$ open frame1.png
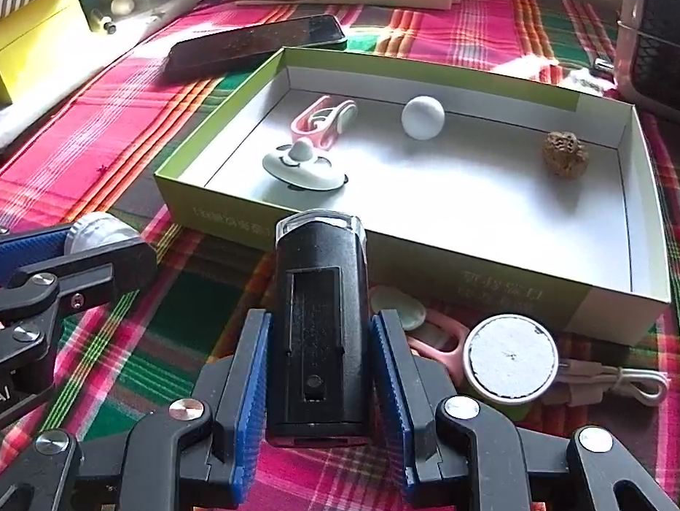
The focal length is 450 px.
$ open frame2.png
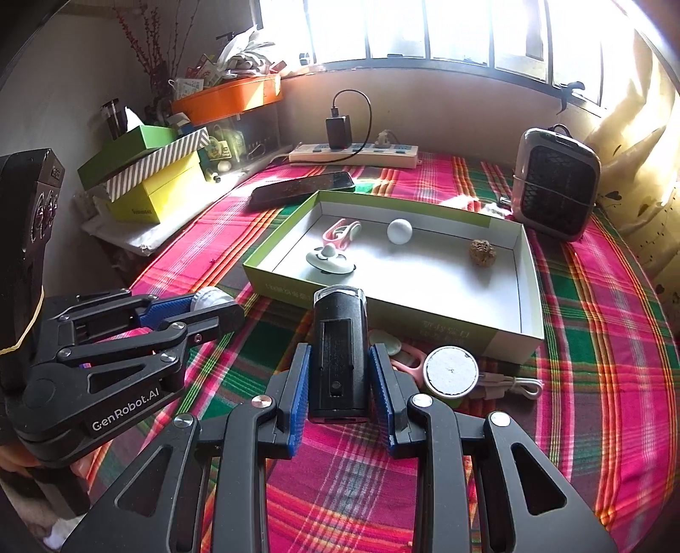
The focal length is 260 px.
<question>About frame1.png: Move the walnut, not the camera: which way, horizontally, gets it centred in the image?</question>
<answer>left</answer>
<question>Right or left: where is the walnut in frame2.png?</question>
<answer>right</answer>
